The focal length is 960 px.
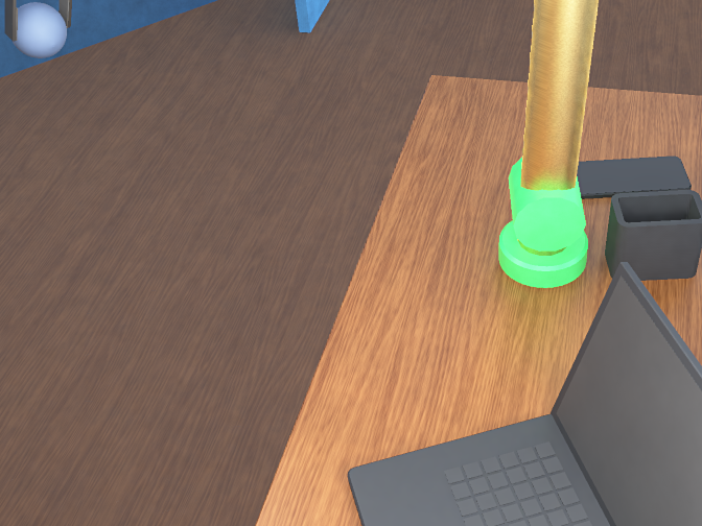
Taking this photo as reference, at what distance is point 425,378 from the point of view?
1.048 metres

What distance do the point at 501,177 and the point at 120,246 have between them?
5.363ft

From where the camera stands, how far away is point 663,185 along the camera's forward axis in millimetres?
1242

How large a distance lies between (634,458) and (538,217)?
321mm

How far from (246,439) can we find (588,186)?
1.169 m

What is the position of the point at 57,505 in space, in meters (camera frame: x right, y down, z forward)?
(-0.627, 0.520, 2.074)

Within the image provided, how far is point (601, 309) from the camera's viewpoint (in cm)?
89.1

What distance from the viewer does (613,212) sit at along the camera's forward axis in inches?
43.30

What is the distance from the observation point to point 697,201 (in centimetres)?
109.4

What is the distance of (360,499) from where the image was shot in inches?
36.52

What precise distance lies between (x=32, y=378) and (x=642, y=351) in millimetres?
1851

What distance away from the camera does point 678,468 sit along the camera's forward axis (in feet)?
2.571

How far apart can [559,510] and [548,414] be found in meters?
0.115

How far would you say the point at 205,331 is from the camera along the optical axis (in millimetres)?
2420

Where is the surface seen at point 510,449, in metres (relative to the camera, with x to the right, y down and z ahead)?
(0.159, 0.187, 0.954)

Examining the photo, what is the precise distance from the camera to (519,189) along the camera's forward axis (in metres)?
1.088

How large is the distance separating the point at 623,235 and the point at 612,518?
34.4 cm

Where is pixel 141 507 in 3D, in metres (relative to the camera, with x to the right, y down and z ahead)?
(-0.445, 0.520, 2.051)
